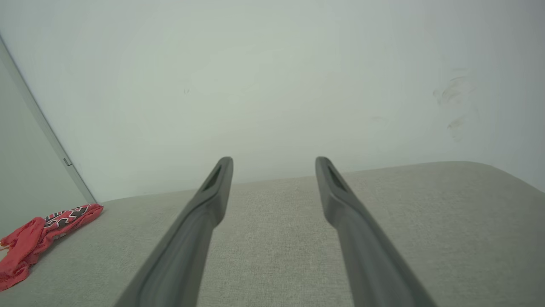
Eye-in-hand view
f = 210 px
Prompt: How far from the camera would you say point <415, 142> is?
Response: Looks like 59.2 cm.

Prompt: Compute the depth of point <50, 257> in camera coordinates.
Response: Estimated at 40.0 cm.

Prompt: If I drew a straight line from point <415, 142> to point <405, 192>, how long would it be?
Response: Looks like 30.1 cm.

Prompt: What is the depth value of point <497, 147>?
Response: Maybe 56.0 cm.

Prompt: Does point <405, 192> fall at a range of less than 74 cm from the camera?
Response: yes

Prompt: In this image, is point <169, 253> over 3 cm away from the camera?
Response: yes

